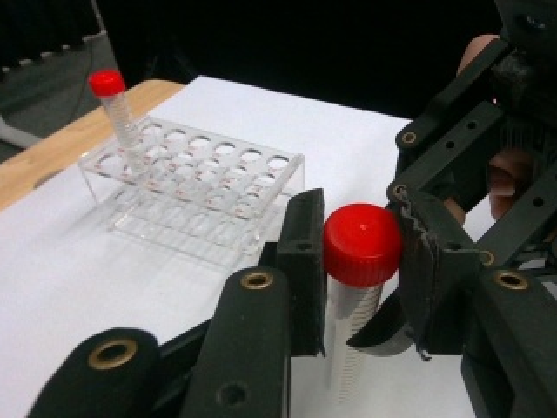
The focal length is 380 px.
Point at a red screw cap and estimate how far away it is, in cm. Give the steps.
Position in the image: (362, 248)
Opposite edges: (362, 204), (362, 286)
Span in the image = 286 - 204 = 82 px
Real span ≈ 1.9 cm
Depth = focal length · real span / span in the image = 380 · 1.9 / 82 = 8.8 cm
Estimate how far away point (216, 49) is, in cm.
117.2
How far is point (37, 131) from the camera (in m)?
1.52
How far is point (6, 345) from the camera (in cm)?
25.2
